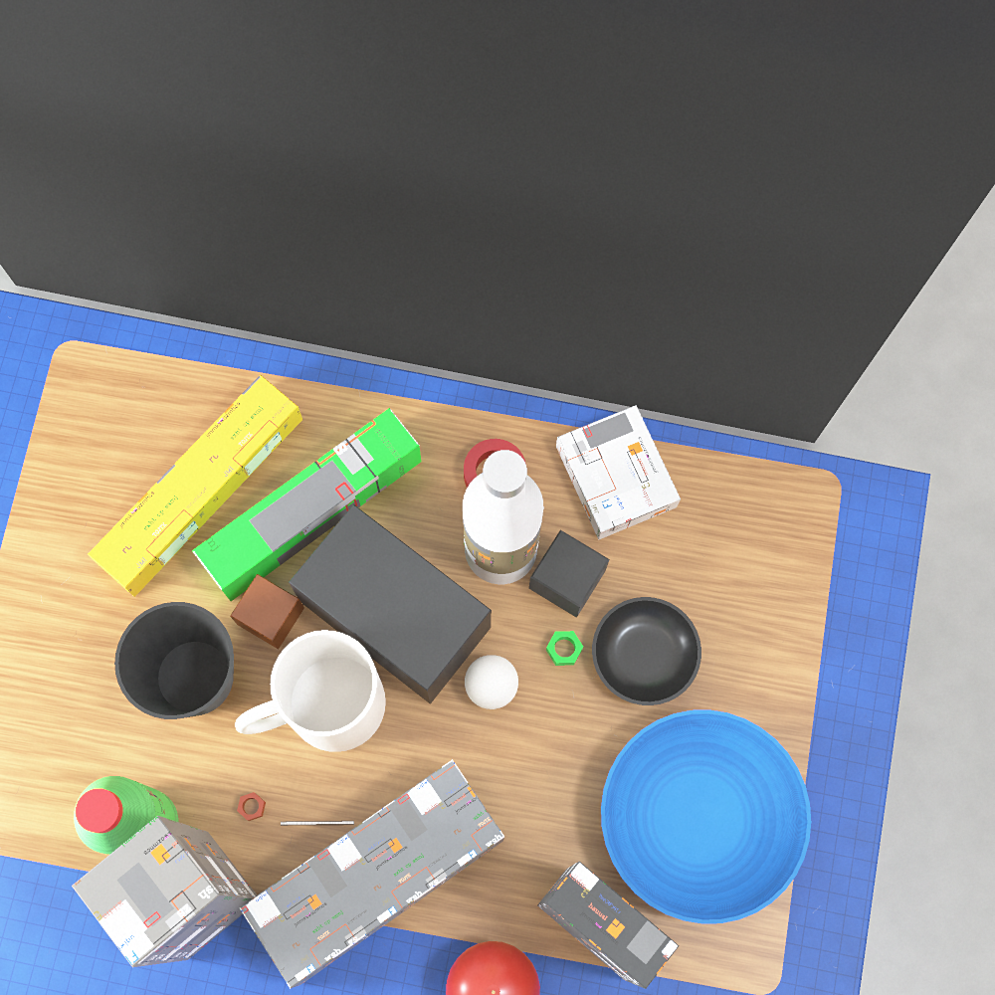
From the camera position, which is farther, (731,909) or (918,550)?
(918,550)

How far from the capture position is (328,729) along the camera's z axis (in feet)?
4.074

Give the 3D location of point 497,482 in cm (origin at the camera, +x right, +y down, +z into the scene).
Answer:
(0.0, -1.1, 106.1)

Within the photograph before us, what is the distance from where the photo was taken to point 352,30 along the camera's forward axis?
1305mm

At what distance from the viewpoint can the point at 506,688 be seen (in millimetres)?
1218

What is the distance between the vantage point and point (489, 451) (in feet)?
4.229

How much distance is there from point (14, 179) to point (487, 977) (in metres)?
1.083

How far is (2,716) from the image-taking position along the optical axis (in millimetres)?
1246

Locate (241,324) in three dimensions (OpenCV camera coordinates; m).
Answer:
(-0.340, -0.229, 2.067)

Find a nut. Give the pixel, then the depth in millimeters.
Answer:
[245, 800], 1222 millimeters

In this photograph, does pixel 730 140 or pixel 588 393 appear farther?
pixel 588 393

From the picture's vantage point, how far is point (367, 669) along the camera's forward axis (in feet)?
4.109

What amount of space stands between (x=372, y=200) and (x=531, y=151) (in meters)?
0.236

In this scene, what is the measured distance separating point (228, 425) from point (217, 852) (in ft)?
1.119

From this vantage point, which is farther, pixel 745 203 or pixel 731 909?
pixel 745 203

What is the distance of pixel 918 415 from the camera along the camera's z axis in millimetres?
2065

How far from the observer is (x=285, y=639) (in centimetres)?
126.5

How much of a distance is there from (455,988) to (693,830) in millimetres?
224
